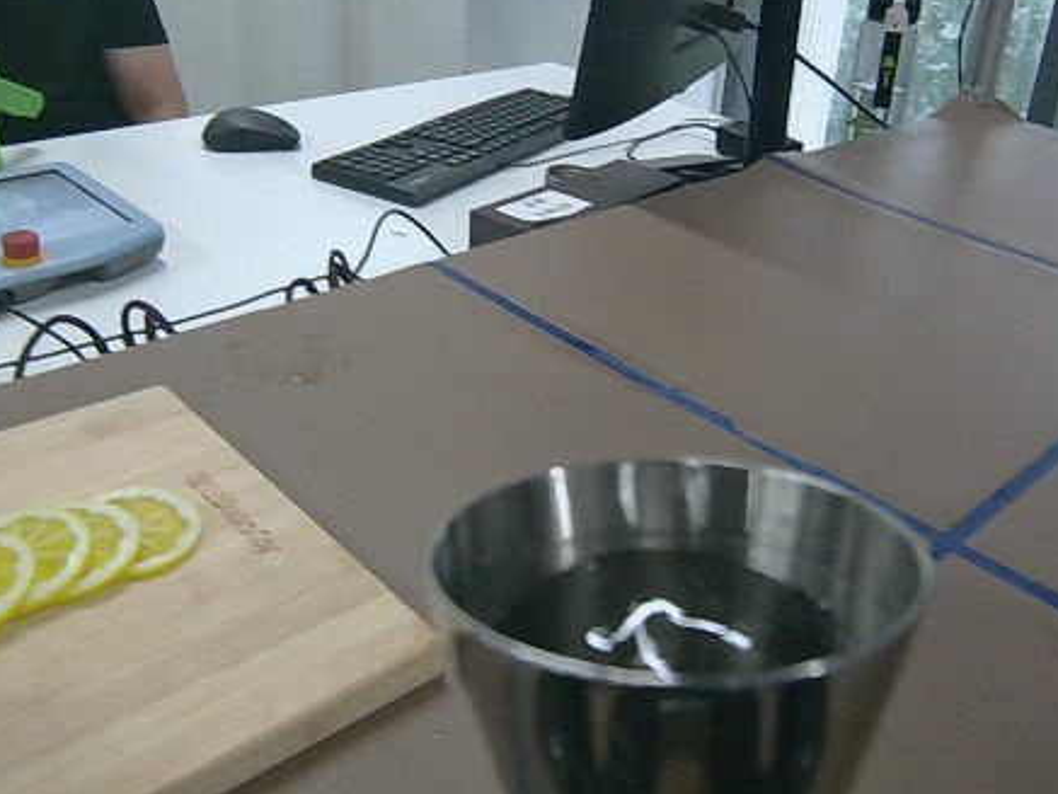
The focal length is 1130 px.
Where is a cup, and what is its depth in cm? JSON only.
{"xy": [674, 635], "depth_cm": 13.0}
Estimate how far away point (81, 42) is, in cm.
140.7
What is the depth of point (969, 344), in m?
0.74
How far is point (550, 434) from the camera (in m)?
0.60
